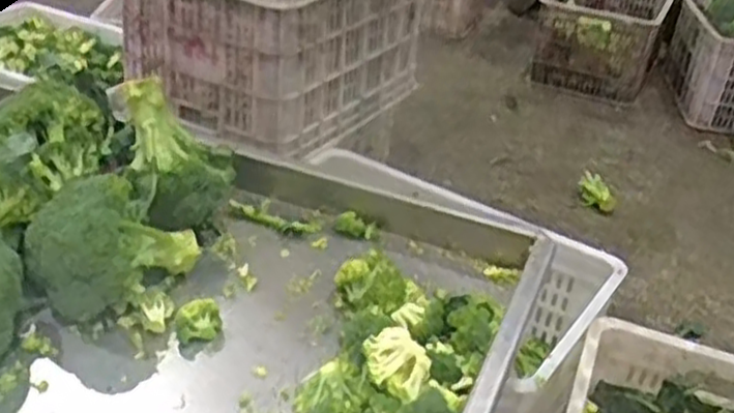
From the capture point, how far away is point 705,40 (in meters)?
1.951

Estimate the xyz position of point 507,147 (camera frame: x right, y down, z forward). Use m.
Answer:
(0.332, -0.139, 1.888)

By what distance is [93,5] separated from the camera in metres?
1.764

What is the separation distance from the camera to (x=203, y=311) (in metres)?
0.727

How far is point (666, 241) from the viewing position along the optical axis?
66.43 inches

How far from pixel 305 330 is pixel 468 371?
0.158m

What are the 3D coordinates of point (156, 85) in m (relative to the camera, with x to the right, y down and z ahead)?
(-0.220, -0.127, 0.838)

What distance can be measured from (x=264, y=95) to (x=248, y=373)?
22.91 inches

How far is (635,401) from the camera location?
98.6 cm

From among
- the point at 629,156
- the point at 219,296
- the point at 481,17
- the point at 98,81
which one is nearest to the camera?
the point at 219,296

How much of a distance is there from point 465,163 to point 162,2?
3.027 ft

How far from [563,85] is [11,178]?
1652 millimetres

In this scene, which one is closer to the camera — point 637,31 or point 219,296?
point 219,296

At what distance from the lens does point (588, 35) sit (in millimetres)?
2078

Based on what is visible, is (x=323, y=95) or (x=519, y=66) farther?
(x=519, y=66)

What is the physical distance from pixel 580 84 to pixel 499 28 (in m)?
0.421

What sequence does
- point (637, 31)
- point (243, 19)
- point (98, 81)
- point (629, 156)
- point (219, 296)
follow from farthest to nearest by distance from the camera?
point (637, 31) > point (629, 156) > point (98, 81) > point (243, 19) > point (219, 296)

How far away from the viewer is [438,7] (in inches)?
92.25

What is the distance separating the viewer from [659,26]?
2080 mm

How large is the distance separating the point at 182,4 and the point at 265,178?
0.392 meters

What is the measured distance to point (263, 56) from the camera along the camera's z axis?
115.8 centimetres

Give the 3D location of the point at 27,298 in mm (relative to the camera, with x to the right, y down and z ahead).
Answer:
(-315, 86, 741)
